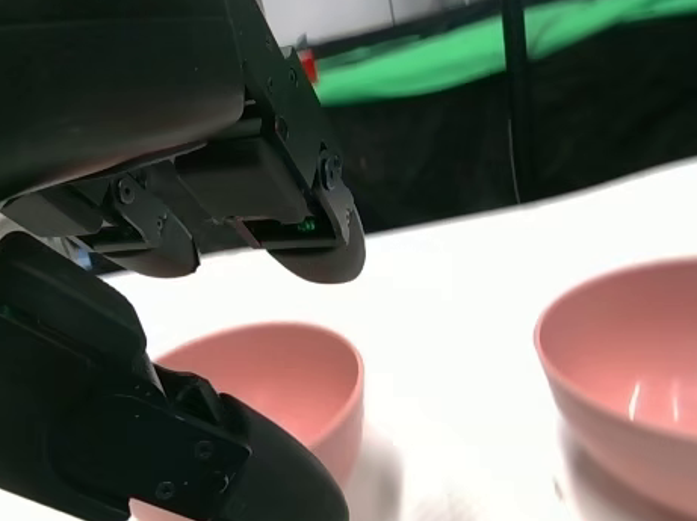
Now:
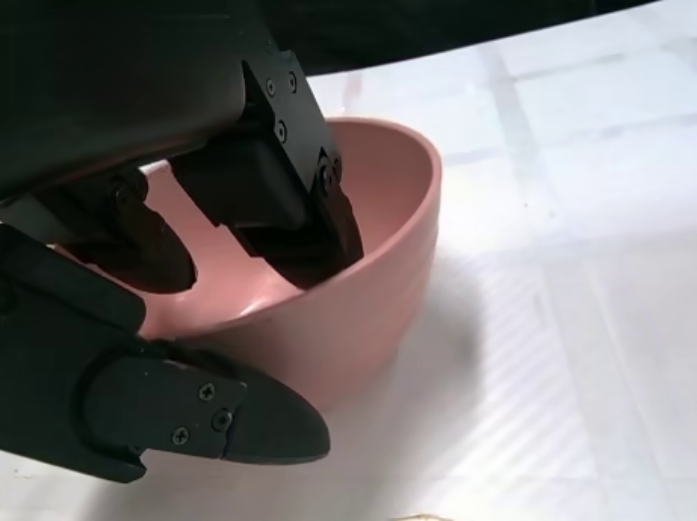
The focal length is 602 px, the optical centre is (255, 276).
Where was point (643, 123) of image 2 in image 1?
[526, 308]
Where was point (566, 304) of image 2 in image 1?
[457, 452]
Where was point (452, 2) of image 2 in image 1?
[402, 178]
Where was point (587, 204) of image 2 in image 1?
[480, 374]
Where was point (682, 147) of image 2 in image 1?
hidden
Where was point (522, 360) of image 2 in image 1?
[423, 493]
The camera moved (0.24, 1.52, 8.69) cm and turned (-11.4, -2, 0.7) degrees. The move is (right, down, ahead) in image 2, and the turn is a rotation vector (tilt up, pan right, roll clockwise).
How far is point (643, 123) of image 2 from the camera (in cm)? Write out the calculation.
Match in image 1: (526, 308)
Lens distortion: small
Without the rotation = (526, 308) rotated by (11.4, 2, -0.7) degrees = (554, 184)
Parallax in x = 554 − 643 = -89 px
Pixels from centre = 554 − 255 = 299 px
Depth = (focal length × move right − pixels from centre × move ahead) ÷ parallax = (602 × 0.24 − 299 × 8.69) ÷ (-89) = (144.48 − 2598.31) ÷ (-89) = -2453.83 ÷ (-89) = 27.6 cm
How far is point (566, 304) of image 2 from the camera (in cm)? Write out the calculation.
Match in image 1: (457, 452)
Lens distortion: small
Without the rotation = (457, 452) rotated by (11.4, 2, -0.7) degrees = (474, 326)
Parallax in x = 474 − 566 = -92 px
Pixels from centre = 474 − 255 = 219 px
Depth = (focal length × move right − pixels from centre × move ahead) ÷ parallax = (602 × 0.24 − 219 × 8.69) ÷ (-92) = (144.48 − 1903.11) ÷ (-92) = -1758.63 ÷ (-92) = 19.1 cm
